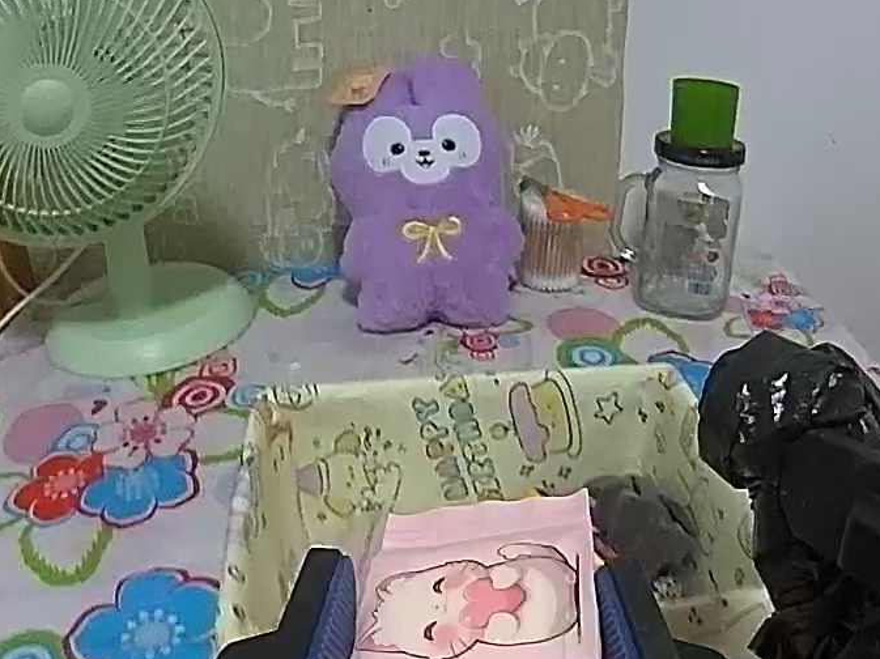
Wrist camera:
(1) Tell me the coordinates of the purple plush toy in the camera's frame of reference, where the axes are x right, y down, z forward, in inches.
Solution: (-1.0, -3.5, 23.1)
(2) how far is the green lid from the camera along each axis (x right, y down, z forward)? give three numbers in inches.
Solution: (6.9, -7.5, 22.1)
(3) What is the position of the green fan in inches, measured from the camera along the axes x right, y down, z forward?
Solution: (-9.2, -6.8, 15.8)
